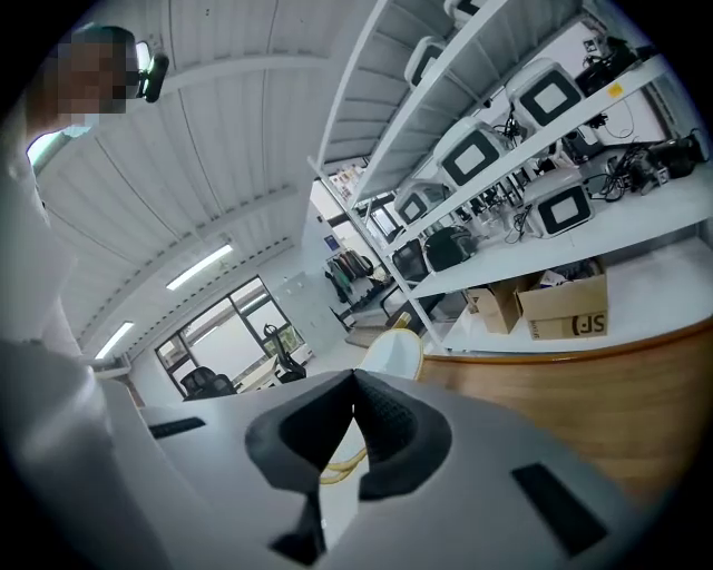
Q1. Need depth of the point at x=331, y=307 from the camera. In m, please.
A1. 4.25

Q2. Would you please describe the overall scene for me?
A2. This is a wide, fisheye view of an indoor workspace, seen past the dark jaws of a gripper. Shelves on the right hold several white devices with dark square fronts, cables and a cardboard box, above a wood-look floor. In the background there are office chairs, windows and hanging clothes under a pale ceiling with strip lights.

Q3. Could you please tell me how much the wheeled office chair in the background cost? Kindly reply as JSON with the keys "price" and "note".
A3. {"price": null, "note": "The price can't be determined from the photo."}

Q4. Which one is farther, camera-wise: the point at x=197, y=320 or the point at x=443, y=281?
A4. point at x=197, y=320

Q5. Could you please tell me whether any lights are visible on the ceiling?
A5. Yes, there are.

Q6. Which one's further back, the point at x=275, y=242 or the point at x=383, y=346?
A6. point at x=275, y=242

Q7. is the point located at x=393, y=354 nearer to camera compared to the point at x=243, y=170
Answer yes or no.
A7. Yes

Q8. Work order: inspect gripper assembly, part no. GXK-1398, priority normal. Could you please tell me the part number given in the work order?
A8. GXK-1398

